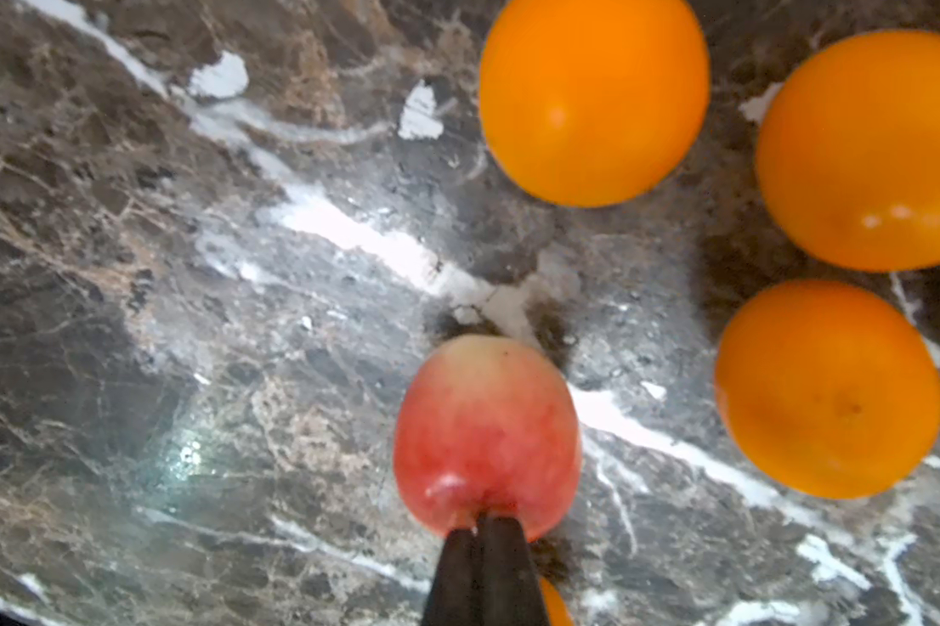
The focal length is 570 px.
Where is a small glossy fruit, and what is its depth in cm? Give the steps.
Pixel: (823, 375)
Edges: (754, 461), (900, 315)
Span in the image = √((900 − 754)² + (461 − 315)²) = 206 px
True span ≈ 3.1 cm
Distance = focal length × true span ÷ span in the image = 570 × 3.1 ÷ 206 = 8.6 cm
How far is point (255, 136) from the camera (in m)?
0.112
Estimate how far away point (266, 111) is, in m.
0.110
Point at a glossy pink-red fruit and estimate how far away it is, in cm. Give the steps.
Pixel: (489, 438)
Edges: (395, 432), (579, 441)
Span in the image = √((579 − 395)² + (441 − 432)²) = 184 px
True span ≈ 3.2 cm
Distance = focal length × true span ÷ span in the image = 570 × 3.2 ÷ 184 = 9.9 cm
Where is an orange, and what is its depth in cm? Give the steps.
Pixel: (597, 49)
Edges: (480, 81), (709, 81)
Span in the image = 709 − 480 = 229 px
True span ≈ 3.0 cm
Distance = focal length × true span ÷ span in the image = 570 × 3.0 ÷ 229 = 7.5 cm
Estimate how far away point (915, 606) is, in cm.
13.3
